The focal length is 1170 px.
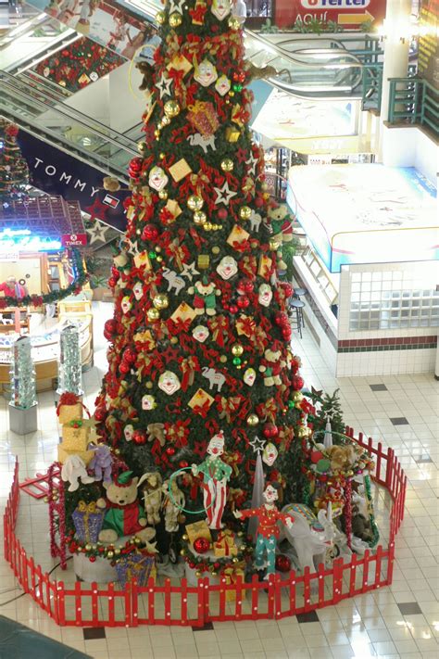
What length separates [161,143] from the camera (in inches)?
430

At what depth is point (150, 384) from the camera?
11.6 metres

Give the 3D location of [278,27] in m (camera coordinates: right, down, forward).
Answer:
(1.19, -6.09, 23.70)

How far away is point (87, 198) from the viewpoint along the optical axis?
18.0 m

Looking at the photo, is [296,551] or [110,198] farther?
[110,198]

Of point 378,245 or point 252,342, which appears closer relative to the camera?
point 252,342

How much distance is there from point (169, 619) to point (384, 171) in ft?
31.9

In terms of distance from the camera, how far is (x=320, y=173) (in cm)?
1836

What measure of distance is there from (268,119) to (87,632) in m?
12.5

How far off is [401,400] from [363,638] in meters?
5.52

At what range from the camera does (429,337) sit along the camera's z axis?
664 inches

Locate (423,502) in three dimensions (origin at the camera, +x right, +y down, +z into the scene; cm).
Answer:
(234, 198, 1344)

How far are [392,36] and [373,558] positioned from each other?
10204 mm

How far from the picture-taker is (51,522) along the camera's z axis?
40.1 feet

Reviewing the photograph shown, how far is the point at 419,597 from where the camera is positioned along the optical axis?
11680mm

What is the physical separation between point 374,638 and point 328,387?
228 inches

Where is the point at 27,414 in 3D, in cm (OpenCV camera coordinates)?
(-246, 109, 1504)

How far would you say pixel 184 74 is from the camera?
34.7ft

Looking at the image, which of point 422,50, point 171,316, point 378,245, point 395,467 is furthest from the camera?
point 422,50

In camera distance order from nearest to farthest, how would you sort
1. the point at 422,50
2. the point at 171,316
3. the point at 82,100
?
the point at 171,316, the point at 422,50, the point at 82,100

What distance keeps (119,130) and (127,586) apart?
40.1 feet

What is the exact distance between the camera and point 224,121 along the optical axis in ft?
35.4
